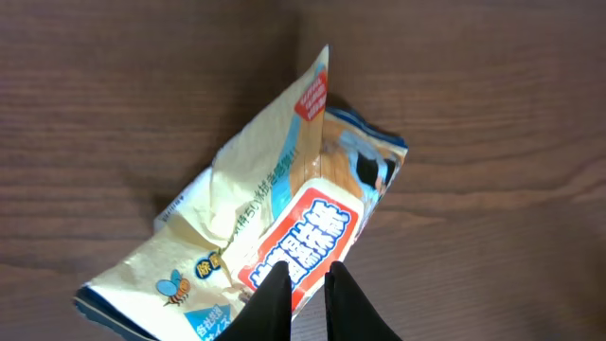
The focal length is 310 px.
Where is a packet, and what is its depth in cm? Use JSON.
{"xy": [276, 205], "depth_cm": 17.9}
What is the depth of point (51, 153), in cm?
19.8
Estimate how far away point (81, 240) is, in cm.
20.0
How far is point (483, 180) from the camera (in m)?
0.267
